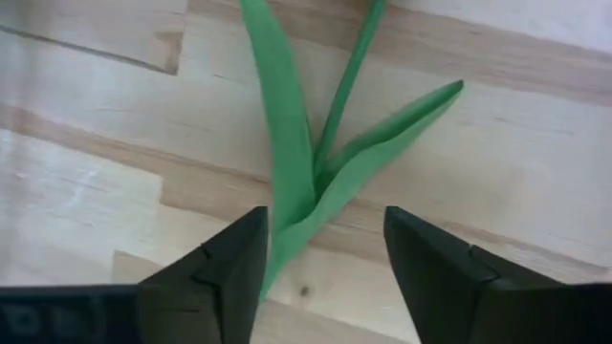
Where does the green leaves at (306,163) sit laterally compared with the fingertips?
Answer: left by 1.0 cm
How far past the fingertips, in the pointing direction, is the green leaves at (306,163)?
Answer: about 2.3 cm
